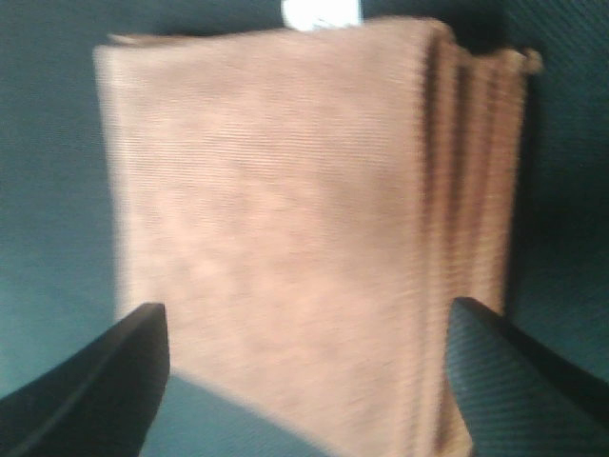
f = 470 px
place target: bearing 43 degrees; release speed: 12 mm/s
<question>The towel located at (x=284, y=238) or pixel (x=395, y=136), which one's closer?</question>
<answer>pixel (x=395, y=136)</answer>
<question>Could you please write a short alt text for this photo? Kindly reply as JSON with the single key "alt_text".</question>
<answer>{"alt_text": "A folded peach-coloured cloth on a dark surface, with two dark gripper fingertips at the bottom of the view"}</answer>
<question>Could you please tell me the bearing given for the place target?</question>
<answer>43 degrees</answer>
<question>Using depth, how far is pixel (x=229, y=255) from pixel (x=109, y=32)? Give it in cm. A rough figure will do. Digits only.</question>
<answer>12</answer>
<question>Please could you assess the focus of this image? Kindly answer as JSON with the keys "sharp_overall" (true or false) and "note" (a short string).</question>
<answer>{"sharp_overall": false, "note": "The image is soft and blurry, especially towards the lower left"}</answer>
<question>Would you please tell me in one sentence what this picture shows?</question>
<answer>A folded, peach-coloured piece of fabric lies on a dark surface, with two dark gripper fingers reaching in from the bottom corners and a small white patch at the top edge.</answer>
